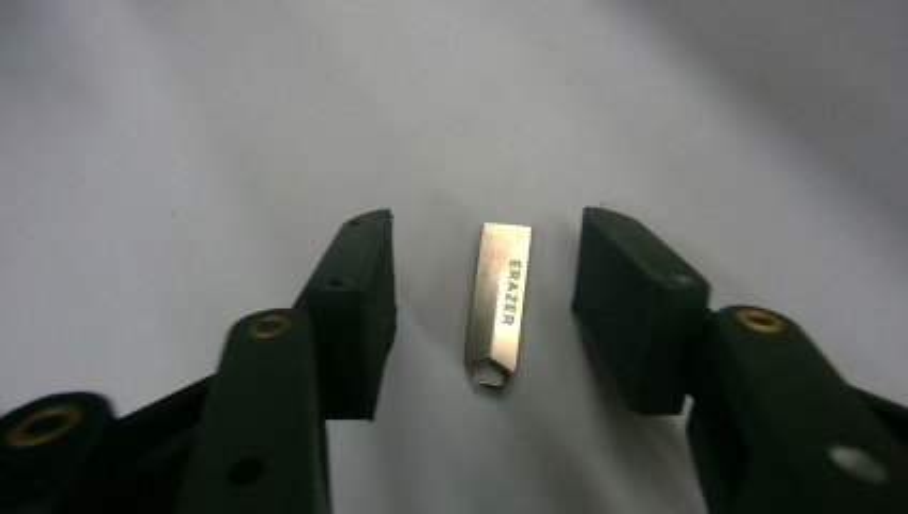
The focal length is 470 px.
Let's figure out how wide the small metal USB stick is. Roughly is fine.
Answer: 12 millimetres
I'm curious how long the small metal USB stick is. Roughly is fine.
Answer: 38 millimetres
